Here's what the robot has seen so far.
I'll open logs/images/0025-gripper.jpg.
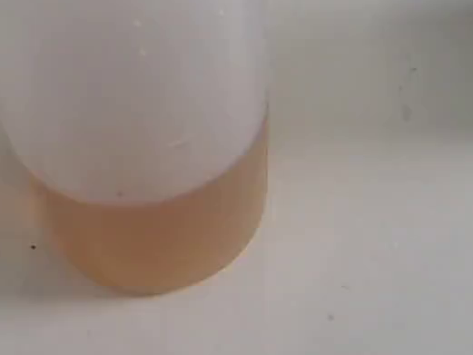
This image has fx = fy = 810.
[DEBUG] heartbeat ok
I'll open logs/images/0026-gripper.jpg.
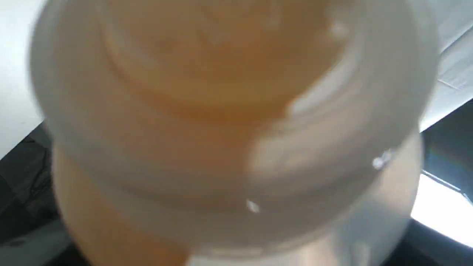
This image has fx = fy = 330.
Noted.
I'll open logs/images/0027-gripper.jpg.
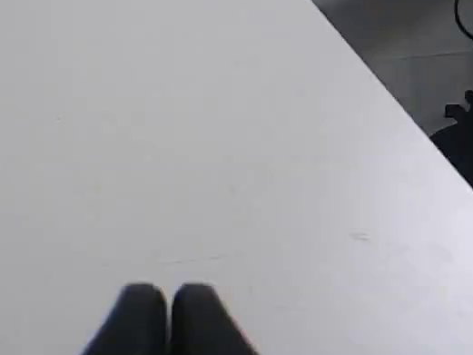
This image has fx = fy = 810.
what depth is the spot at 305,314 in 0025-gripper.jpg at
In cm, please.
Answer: Its depth is about 24.1 centimetres.
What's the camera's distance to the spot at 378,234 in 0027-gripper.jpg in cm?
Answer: Depth: 42.9 centimetres.
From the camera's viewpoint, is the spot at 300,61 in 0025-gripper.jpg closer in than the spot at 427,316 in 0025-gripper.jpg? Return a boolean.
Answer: False
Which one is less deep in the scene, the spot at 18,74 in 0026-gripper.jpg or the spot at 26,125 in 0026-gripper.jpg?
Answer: The closer one is the spot at 18,74 in 0026-gripper.jpg.
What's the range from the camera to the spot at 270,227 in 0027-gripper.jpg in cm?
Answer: That's 41.4 centimetres.
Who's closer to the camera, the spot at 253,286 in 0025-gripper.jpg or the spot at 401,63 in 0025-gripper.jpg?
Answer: The spot at 253,286 in 0025-gripper.jpg is in front.
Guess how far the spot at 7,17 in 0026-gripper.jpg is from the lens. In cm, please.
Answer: Looks like 30.3 centimetres.
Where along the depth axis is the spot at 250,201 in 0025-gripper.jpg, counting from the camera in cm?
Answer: About 23.2 centimetres from the camera.
